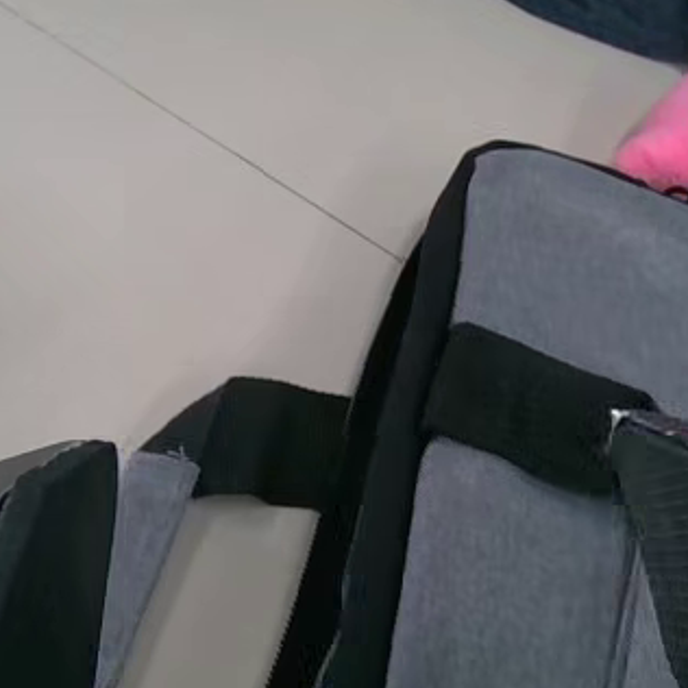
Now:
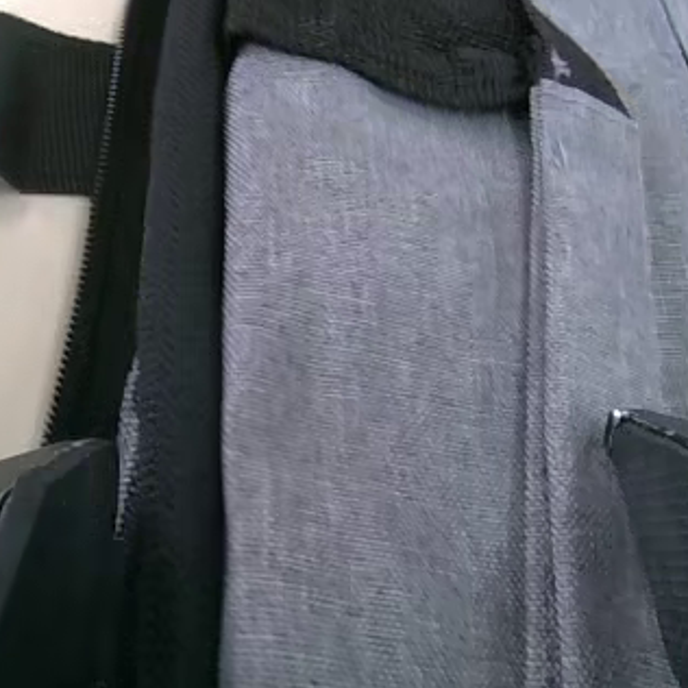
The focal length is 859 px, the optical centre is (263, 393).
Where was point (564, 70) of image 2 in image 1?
hidden
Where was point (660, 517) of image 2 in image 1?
on the gripper
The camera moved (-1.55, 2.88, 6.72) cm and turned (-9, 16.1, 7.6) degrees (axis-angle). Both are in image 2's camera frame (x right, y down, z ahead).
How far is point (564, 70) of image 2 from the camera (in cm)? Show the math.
In image 1: hidden, so can't triangulate
Depth by eye ≈ 13.4 cm
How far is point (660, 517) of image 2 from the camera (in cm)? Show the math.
In image 1: it moves with the camera, so can't triangulate
Depth by eye ≈ 8.6 cm
